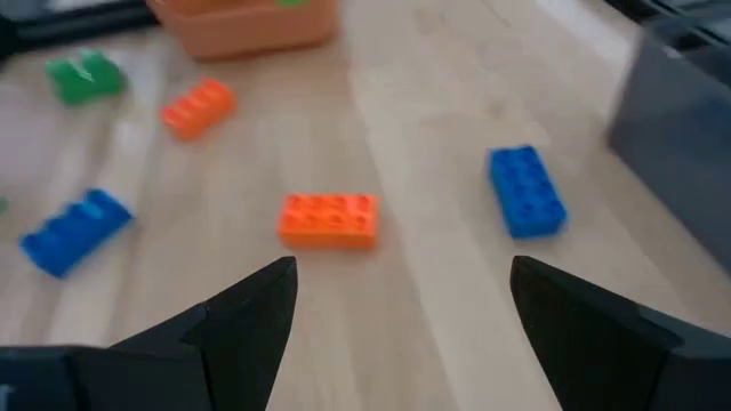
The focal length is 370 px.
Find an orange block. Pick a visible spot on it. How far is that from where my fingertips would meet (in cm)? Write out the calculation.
Where the fingertips would meet: pixel (403, 271), depth ≈ 10.9 cm
Orange block: pixel (329, 220), depth ≈ 23.8 cm
Forward = object depth − fingertip depth = 23.8 − 10.9 = 12.9 cm
Right of the fingertips ≈ -3.5 cm
Down from the fingertips ≈ -1.0 cm
Distance = √(forward² + right² + down²) = √(12.9² + (-3.5)² + (-1.0)²) = 13.4 cm
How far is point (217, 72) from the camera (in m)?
0.407
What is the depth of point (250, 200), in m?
0.285
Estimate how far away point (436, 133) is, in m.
0.307
